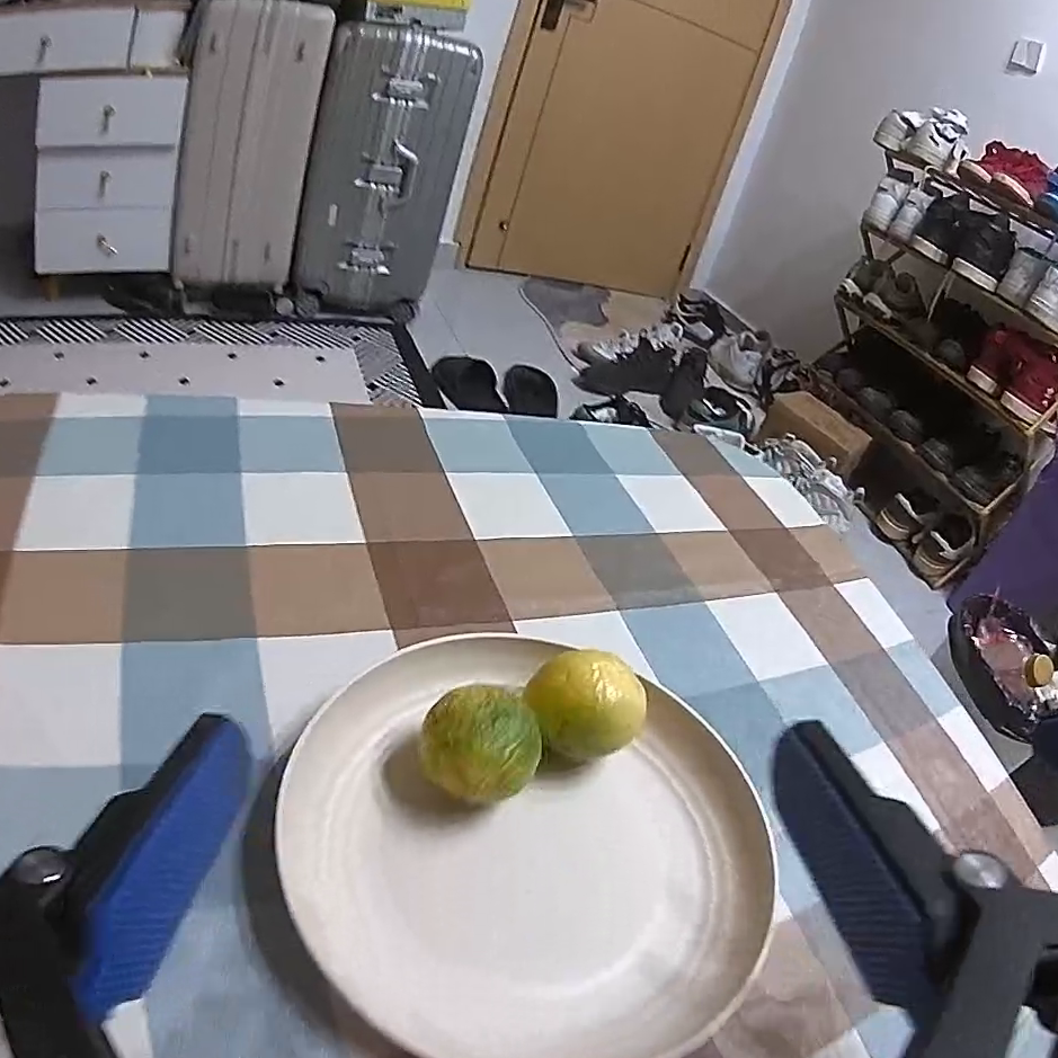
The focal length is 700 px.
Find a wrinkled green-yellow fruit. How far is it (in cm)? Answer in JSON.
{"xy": [480, 735], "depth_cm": 24.4}
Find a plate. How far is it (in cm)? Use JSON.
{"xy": [574, 933], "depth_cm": 23.1}
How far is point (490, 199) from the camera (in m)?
2.070
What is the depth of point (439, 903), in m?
0.228
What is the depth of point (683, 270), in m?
2.479
